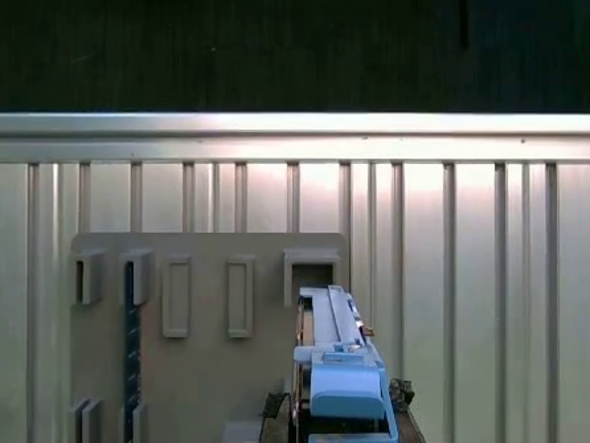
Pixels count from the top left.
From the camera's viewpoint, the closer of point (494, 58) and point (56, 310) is point (56, 310).
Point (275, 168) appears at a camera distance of 16 inches.
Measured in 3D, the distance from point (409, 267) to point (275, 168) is 5 inches.
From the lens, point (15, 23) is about 47 inches away.
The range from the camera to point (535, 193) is 16 inches.
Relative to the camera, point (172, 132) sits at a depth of 16 inches.
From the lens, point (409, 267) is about 16 inches away.
